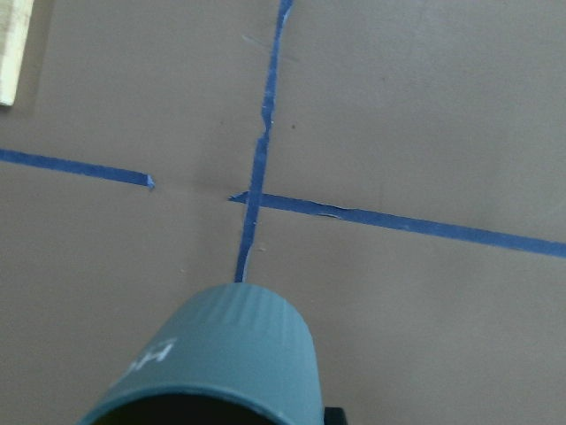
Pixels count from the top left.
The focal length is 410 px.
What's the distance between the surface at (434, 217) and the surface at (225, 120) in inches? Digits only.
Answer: 6.7
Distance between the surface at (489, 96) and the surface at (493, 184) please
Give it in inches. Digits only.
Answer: 2.5
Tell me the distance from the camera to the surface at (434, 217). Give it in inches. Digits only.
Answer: 11.6
